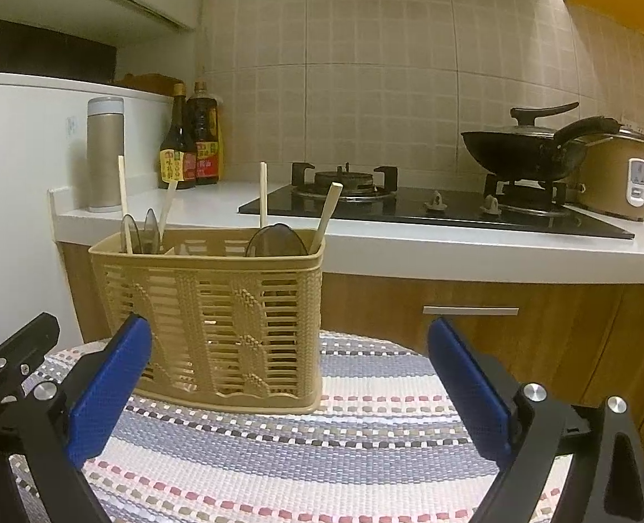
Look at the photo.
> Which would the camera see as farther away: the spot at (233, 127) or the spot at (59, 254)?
Comparing the spot at (233, 127) with the spot at (59, 254), the object at greater depth is the spot at (233, 127).
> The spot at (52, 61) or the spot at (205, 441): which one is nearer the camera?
Of the two, the spot at (52, 61) and the spot at (205, 441), the one nearest the camera is the spot at (205, 441).
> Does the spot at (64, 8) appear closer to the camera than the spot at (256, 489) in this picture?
no
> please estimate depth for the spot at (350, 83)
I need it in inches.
The spot at (350, 83) lies at roughly 34.9 in from the camera.
